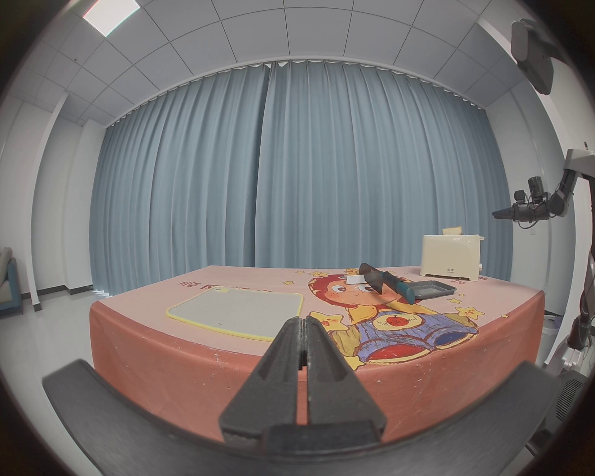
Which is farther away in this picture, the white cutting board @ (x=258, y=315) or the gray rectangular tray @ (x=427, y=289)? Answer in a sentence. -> The gray rectangular tray is the farther one.
